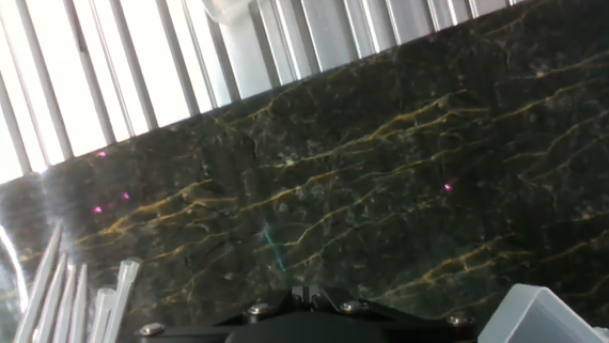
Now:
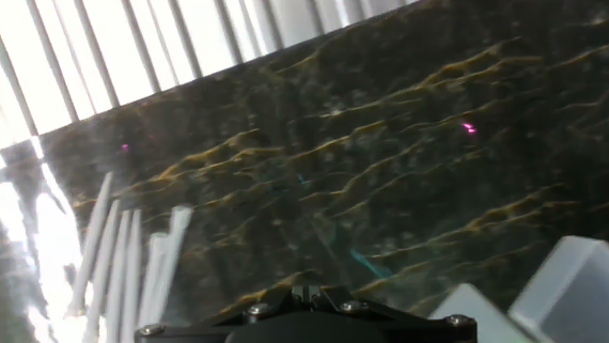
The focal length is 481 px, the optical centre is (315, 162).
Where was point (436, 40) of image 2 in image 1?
[385, 93]
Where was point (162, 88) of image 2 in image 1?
[117, 140]
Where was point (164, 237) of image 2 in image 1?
[110, 293]
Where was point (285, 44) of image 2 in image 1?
[241, 98]
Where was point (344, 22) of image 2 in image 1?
[298, 77]
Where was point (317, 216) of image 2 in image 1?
[270, 269]
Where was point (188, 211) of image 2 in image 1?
[136, 265]
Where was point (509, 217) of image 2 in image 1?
[464, 268]
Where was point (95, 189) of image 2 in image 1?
[43, 243]
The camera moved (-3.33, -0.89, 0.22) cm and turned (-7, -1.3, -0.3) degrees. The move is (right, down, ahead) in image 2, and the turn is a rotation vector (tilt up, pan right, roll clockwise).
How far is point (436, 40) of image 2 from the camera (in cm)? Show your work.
Match in image 1: (385, 93)
Lens distortion: small
With the camera's turn undone = (385, 93) rotated by (7, 1.3, 0.3) degrees = (399, 32)
Parallax in x = 399 - 436 = -37 px
Pixels from centre = 399 - 315 = 84 px
Depth = (focal length * move right - pixels from centre * move ahead) / parallax = (481 * (-3.33) - 84 * 0.22) / (-37) = (-1601.73 - 18.48) / (-37) = -1620.21 / (-37) = 43.8 cm
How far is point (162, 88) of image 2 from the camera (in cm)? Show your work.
Match in image 1: (117, 140)
Lens distortion: small
With the camera's turn undone = (117, 140) rotated by (7, 1.3, 0.3) degrees = (127, 80)
Parallax in x = 127 - 162 = -35 px
Pixels from centre = 127 - 315 = -188 px
Depth = (focal length * move right - pixels from centre * move ahead) / parallax = (481 * (-3.33) - (-188) * 0.22) / (-35) = (-1601.73 - (-41.36)) / (-35) = -1560.37 / (-35) = 44.6 cm
